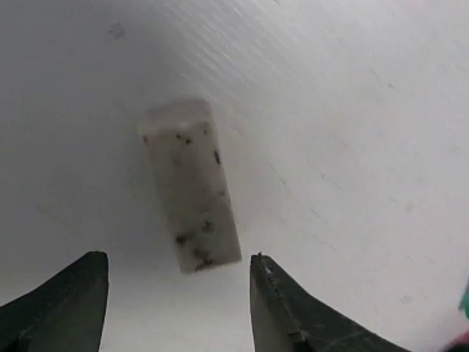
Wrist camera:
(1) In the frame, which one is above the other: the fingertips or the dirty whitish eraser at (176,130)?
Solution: The dirty whitish eraser at (176,130)
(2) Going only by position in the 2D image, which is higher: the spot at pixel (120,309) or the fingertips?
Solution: The fingertips
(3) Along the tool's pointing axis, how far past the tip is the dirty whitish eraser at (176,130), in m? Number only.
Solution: 0.017
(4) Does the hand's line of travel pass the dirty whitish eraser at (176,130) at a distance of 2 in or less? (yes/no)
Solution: Yes
